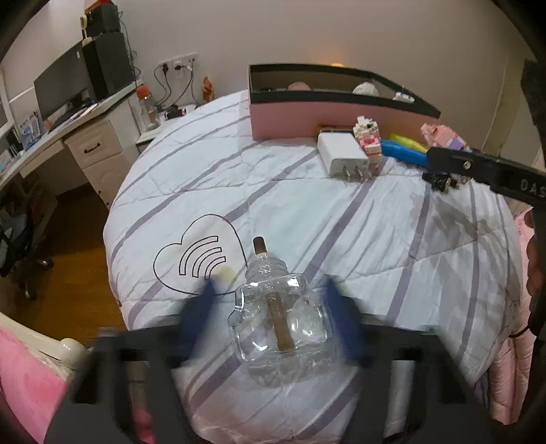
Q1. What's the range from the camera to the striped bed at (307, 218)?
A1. The distance from the camera to the striped bed at (307, 218) is 15.1 cm.

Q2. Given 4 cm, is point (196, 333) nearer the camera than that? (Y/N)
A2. N

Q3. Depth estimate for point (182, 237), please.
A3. The distance between the lens and point (182, 237) is 14.4 cm.

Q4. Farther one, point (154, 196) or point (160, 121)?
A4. Measured from the camera, the farther of point (154, 196) and point (160, 121) is point (160, 121).

